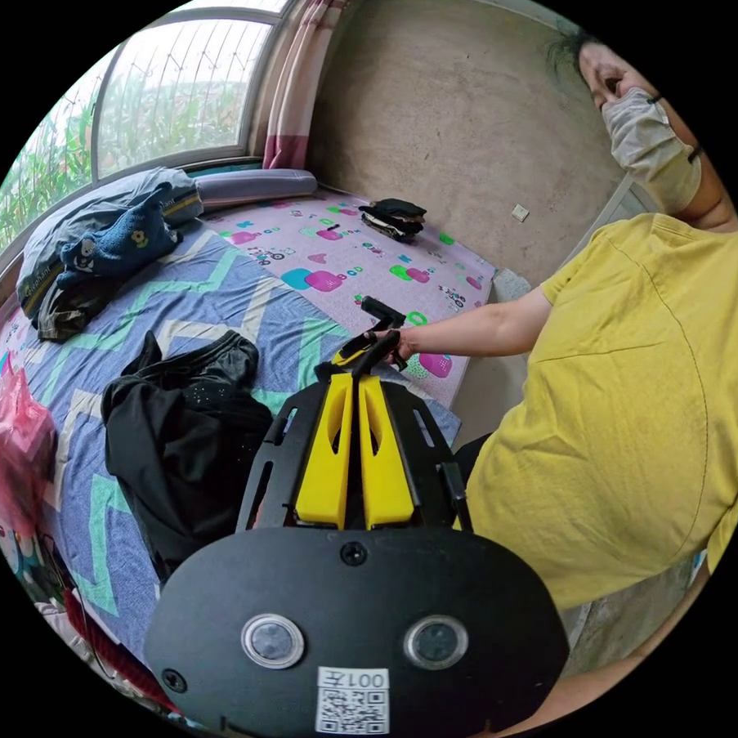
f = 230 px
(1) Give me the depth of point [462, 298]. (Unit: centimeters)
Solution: approx. 129 centimeters
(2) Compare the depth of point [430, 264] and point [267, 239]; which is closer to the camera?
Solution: point [267, 239]
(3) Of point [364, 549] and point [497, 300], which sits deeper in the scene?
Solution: point [497, 300]
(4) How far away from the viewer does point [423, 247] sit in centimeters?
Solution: approx. 161 centimeters
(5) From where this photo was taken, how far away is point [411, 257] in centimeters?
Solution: approx. 141 centimeters
